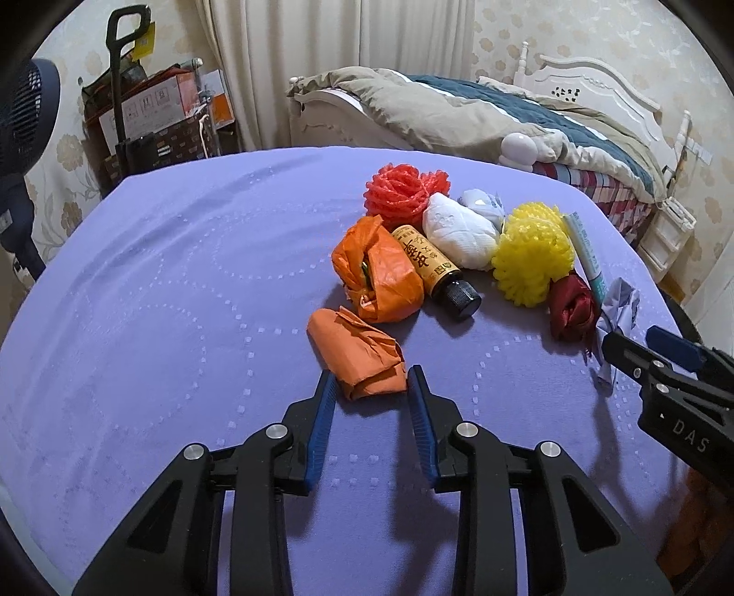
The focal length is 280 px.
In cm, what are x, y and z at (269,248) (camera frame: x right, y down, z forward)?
(-7.3, -4.3, 19.2)

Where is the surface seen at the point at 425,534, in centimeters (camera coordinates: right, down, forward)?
(2.2, 9.2, 8.5)

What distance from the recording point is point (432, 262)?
15.4cm

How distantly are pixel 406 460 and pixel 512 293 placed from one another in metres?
0.115

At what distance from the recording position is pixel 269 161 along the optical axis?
0.984 feet

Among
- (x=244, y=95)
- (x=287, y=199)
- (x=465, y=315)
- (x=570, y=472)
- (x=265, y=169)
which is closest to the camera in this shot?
(x=570, y=472)

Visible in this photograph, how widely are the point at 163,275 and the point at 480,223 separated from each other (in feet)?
0.755

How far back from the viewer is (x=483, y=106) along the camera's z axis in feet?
1.531

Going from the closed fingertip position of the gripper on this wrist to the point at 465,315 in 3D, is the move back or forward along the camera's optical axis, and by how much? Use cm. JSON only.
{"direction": "forward", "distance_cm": 1.9}

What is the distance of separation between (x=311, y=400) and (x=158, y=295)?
15.0cm

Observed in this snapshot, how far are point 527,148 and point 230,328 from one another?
43.5cm

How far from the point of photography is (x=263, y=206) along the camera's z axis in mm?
231

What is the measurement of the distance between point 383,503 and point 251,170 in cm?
34.2

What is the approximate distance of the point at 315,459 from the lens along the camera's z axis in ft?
0.239

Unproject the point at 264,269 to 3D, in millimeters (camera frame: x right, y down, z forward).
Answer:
(-71, -26, 178)

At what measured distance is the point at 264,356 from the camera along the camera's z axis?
136 mm

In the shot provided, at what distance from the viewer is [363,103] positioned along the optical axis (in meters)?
0.615

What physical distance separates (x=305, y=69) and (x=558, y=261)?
1.937m

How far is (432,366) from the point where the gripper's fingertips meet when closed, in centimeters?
3.3

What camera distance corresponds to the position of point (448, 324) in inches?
6.04

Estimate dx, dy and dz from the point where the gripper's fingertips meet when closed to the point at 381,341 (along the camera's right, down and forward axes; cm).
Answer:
(0.5, -2.0, -0.4)

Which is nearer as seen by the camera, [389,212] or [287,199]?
[389,212]

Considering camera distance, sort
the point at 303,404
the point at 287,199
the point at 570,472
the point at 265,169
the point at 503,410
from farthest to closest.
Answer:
the point at 265,169 → the point at 287,199 → the point at 503,410 → the point at 303,404 → the point at 570,472

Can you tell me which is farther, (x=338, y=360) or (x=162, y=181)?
(x=162, y=181)

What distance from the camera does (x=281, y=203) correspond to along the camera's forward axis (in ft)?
0.770

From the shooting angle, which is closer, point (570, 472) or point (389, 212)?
point (570, 472)

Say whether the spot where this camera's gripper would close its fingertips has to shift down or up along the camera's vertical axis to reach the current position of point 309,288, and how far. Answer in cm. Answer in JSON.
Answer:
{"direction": "up", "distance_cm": 4.7}
